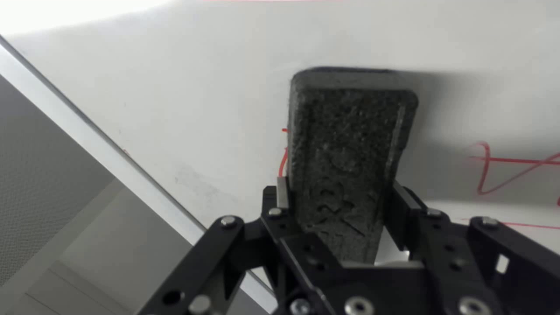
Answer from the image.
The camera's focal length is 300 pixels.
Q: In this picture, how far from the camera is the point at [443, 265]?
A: It's roughly 8.8 cm from the lens.
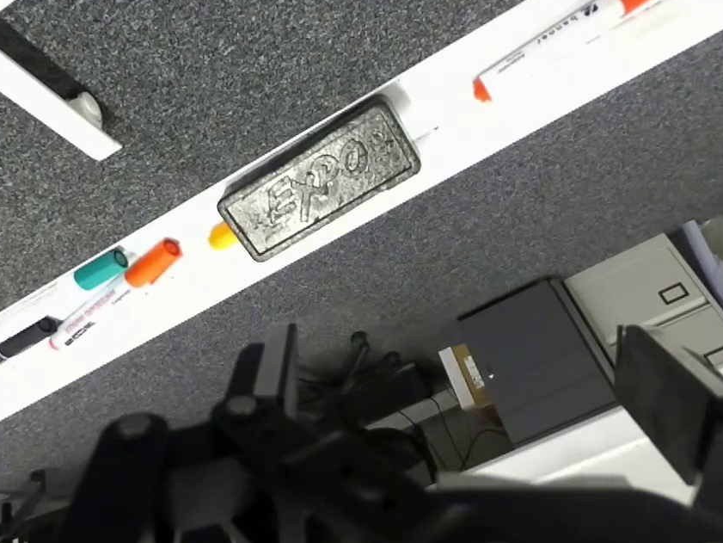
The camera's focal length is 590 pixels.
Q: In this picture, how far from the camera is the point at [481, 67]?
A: It's roughly 37.1 cm from the lens.
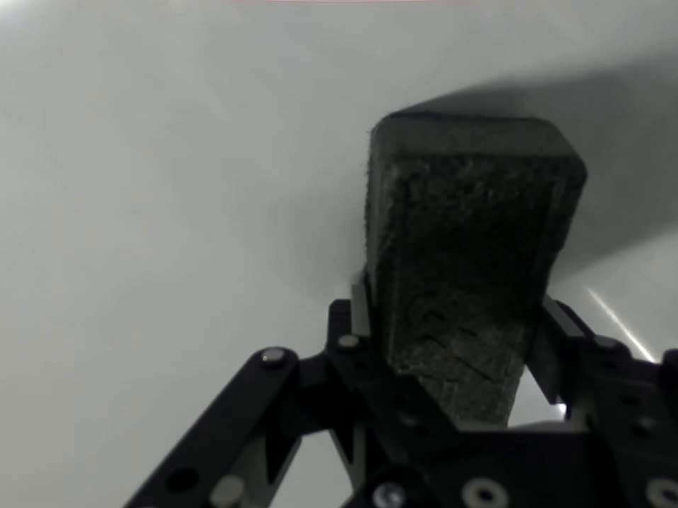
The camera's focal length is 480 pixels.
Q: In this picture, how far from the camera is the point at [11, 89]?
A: It's roughly 14.2 cm from the lens.
